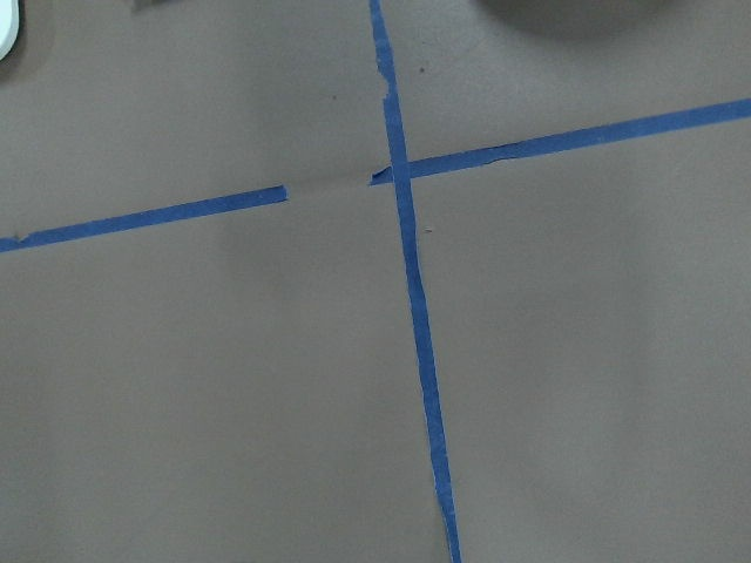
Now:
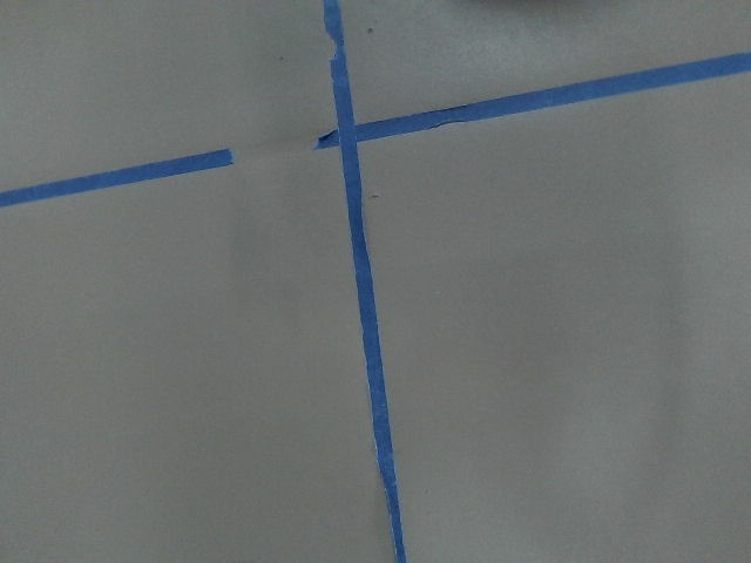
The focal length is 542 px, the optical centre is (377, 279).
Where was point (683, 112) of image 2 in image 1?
[733, 148]
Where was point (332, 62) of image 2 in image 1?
[385, 101]
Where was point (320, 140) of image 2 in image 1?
[375, 176]
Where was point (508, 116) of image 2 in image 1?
[560, 153]
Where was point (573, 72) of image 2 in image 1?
[623, 109]
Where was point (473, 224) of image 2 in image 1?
[527, 258]
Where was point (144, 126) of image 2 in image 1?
[199, 163]
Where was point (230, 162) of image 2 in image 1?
[285, 198]
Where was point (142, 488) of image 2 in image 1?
[200, 518]
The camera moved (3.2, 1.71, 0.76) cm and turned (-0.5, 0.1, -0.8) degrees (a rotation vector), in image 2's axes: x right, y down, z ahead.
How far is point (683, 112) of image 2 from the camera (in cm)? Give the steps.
Match in image 1: (733, 148)
Lens distortion: small
With the camera's turn undone = (733, 148) rotated by (0.5, -0.1, 0.8) degrees = (734, 148)
Shift in x = 734 - 683 = 51 px
Pixels from centre = 734 - 377 = 357 px
Depth = (focal length · move right - pixels from centre · move ahead) / shift = (542 · 3.2 - 357 · 0.76) / 51 = (1734.4 - 271.32) / 51 = 1463.08 / 51 = 28.7 cm
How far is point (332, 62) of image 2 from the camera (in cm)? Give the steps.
Match in image 1: (385, 101)
Lens distortion: small
With the camera's turn undone = (385, 101) rotated by (0.5, -0.1, 0.8) degrees = (387, 96)
Shift in x = 387 - 332 = 55 px
Pixels from centre = 387 - 377 = 10 px
Depth = (focal length · move right - pixels from centre · move ahead) / shift = (542 · 3.2 - 10 · 0.76) / 55 = (1734.4 - 7.6) / 55 = 1726.8 / 55 = 31.4 cm
